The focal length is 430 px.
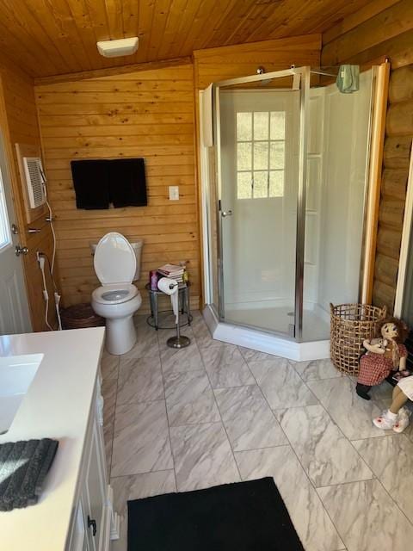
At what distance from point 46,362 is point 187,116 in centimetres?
286

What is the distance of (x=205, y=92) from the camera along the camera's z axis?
339 centimetres

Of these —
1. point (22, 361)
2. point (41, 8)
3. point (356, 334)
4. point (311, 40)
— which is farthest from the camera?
point (311, 40)

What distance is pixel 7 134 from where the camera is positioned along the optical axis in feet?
8.62

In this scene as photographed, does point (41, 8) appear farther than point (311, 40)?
No

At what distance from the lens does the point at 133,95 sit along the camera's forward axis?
361 cm

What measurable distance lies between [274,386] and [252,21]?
2377 millimetres

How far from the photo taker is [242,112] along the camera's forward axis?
343 cm

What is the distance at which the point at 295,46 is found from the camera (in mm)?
3420

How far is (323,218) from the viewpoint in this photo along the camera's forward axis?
11.7 feet

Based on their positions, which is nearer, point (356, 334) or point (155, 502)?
point (155, 502)

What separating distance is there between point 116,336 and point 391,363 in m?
1.98

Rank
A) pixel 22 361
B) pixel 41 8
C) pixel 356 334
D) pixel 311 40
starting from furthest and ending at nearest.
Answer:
1. pixel 311 40
2. pixel 356 334
3. pixel 41 8
4. pixel 22 361

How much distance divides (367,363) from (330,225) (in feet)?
4.29

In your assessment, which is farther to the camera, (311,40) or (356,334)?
(311,40)

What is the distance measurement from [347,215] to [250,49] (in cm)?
153

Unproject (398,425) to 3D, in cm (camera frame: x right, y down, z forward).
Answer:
(104, 81, 231)

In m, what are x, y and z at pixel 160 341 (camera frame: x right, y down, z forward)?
(-0.38, 0.55, 3.57)

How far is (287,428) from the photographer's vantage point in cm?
239

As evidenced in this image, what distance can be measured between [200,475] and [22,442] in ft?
4.21

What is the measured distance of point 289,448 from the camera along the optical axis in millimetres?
2236

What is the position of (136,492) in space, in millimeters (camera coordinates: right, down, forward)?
(-324, 1001, 1986)

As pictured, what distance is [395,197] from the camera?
272cm
